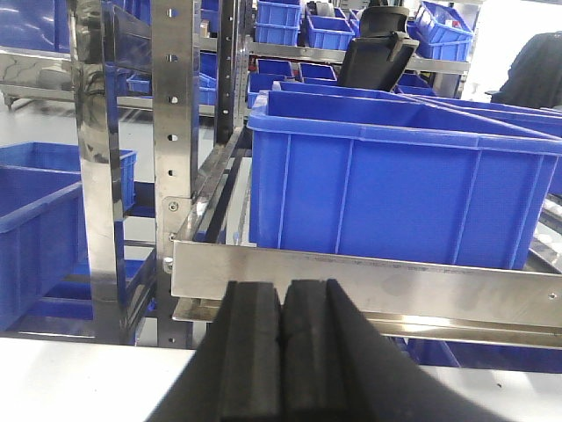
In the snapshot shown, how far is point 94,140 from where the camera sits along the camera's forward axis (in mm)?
528

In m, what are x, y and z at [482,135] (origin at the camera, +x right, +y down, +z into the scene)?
(0.210, -0.065, 0.456)

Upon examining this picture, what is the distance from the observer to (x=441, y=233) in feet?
1.635

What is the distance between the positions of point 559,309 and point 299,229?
0.323 m

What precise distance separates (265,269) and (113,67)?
0.296 m

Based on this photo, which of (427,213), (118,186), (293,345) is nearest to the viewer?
(293,345)

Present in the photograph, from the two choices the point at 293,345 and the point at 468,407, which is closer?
the point at 468,407

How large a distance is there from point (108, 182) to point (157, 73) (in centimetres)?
15.0

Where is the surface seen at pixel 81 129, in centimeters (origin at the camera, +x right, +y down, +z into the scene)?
(-23.7, -8.1, 52.0)

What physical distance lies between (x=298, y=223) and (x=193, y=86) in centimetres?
21.5

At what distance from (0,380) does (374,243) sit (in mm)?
460

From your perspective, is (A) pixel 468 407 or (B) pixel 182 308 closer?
(A) pixel 468 407

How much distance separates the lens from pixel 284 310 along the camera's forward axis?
0.332 feet

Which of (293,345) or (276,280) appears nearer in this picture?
(293,345)

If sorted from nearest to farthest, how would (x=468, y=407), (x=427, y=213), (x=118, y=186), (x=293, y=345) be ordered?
1. (x=468, y=407)
2. (x=293, y=345)
3. (x=427, y=213)
4. (x=118, y=186)

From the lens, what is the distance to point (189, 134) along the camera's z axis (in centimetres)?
55.7

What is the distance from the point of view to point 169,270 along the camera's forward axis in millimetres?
634

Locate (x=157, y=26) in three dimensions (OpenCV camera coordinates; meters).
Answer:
(-0.141, -0.197, 0.502)

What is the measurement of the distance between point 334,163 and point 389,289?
16.2cm

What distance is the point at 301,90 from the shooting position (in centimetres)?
109.2

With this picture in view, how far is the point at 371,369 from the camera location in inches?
2.97

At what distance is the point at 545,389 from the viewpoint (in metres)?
0.591

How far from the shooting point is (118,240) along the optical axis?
596 mm
